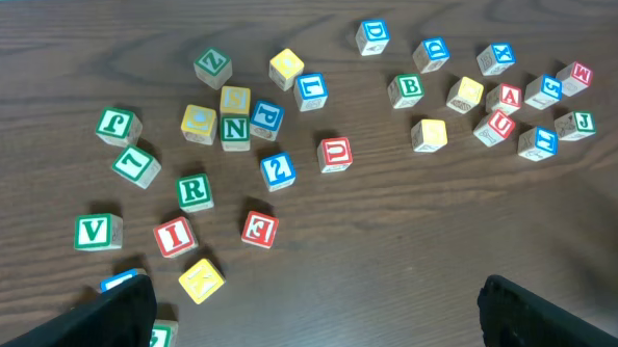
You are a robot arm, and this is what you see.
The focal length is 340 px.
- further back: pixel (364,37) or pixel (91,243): pixel (364,37)
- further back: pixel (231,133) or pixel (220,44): pixel (220,44)
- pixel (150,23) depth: 40.5 centimeters
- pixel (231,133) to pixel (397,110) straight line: 21.1 centimeters
